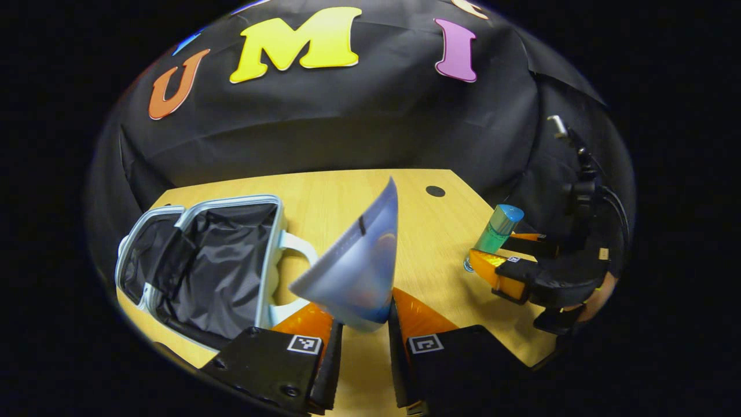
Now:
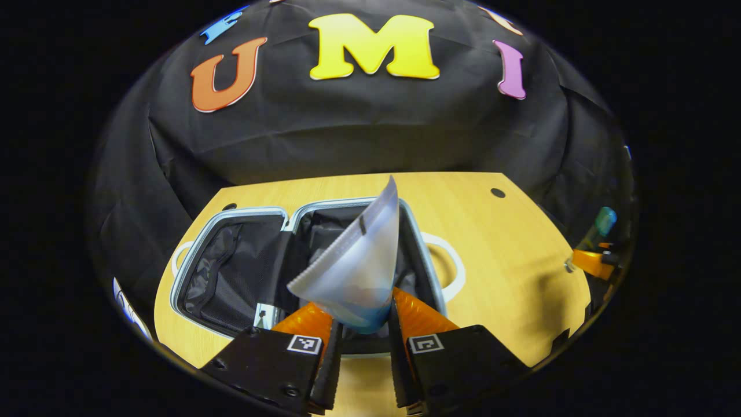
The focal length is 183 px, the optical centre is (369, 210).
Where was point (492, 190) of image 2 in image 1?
[428, 188]
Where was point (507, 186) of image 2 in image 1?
[452, 184]
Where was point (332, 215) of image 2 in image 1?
[221, 214]
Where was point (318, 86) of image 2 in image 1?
[236, 89]
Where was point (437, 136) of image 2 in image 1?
[357, 128]
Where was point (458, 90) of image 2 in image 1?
[380, 75]
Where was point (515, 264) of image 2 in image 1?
[435, 287]
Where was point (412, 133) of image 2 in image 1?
[326, 127]
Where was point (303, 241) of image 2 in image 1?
[191, 237]
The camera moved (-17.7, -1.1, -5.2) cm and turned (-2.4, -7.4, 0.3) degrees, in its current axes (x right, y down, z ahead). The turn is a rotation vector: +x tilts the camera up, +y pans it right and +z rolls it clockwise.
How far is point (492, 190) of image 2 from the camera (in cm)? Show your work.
In image 1: (428, 188)
Lens distortion: too large to triangulate
Estimated depth ≈ 48.1 cm
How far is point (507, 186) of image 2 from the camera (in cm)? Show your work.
In image 1: (452, 184)
Lens distortion: too large to triangulate
Estimated depth ≈ 49.8 cm
